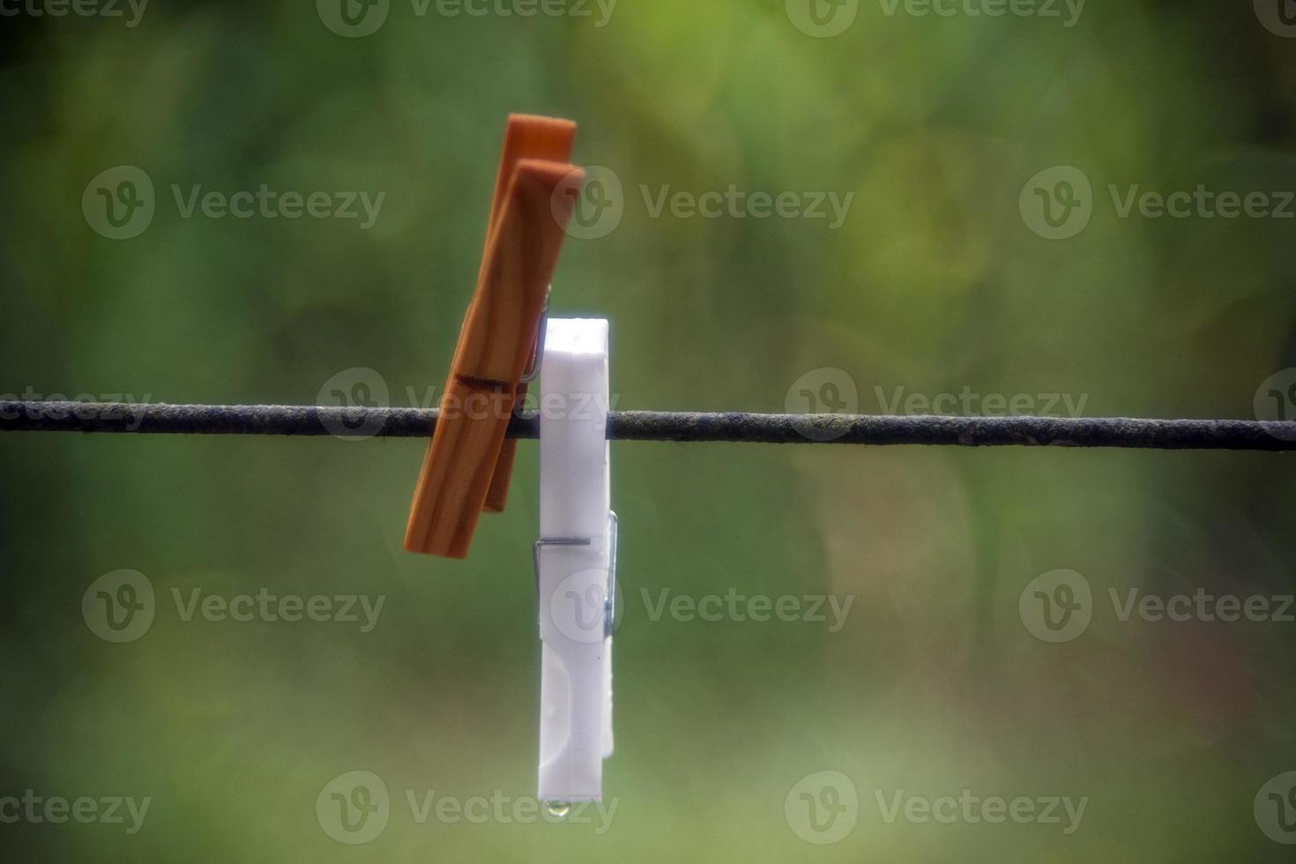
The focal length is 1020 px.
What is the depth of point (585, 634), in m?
0.162
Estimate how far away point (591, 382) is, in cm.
16.0
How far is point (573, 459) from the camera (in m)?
0.160
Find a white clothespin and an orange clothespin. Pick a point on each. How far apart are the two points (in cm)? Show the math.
White clothespin: pixel (574, 563), depth ≈ 16.2 cm
Orange clothespin: pixel (495, 341), depth ≈ 14.8 cm
Offset in the image plane ≈ 3.6 cm
Depth offset = 16.2 - 14.8 = 1.4 cm
Total distance = √(offset in the image plane² + depth offset²) = √(3.6² + 1.4²) = 3.9 cm
